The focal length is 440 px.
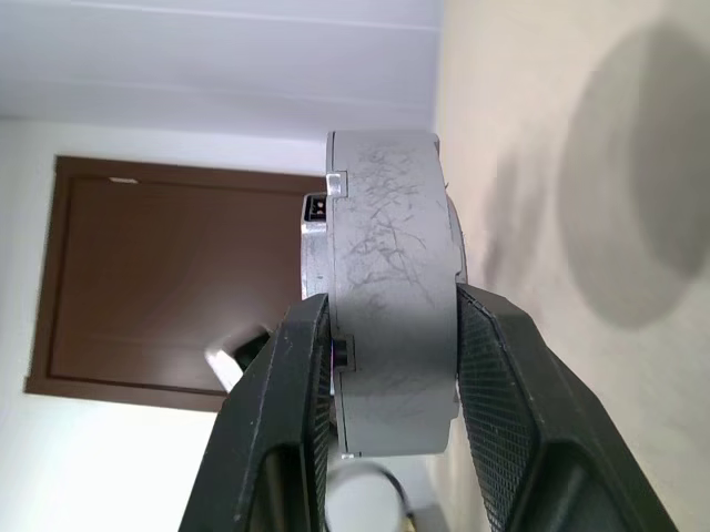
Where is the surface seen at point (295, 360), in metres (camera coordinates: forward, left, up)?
(0.071, 0.008, -0.015)

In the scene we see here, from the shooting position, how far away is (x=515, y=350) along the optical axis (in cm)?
6.9

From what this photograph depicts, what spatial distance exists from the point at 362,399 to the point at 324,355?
2.4cm

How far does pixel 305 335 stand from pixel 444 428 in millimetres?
46

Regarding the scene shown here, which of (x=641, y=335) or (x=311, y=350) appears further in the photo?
(x=641, y=335)

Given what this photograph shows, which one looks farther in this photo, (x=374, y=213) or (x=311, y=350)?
(x=374, y=213)

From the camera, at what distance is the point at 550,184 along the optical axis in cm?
22.7

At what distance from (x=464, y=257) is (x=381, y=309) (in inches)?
0.91

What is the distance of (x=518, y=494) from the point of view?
62 millimetres

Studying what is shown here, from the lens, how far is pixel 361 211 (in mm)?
99

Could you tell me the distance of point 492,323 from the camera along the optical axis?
2.95 inches

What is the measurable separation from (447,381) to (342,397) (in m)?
0.023

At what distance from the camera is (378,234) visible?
0.096 meters

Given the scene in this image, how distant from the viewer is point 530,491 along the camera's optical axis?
2.39 inches

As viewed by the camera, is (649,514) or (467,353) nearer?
(649,514)

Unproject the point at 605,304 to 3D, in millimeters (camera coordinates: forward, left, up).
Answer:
(173, -103, -15)

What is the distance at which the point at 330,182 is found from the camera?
103 millimetres

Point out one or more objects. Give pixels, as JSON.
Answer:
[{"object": "brown door", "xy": [154, 278]}]
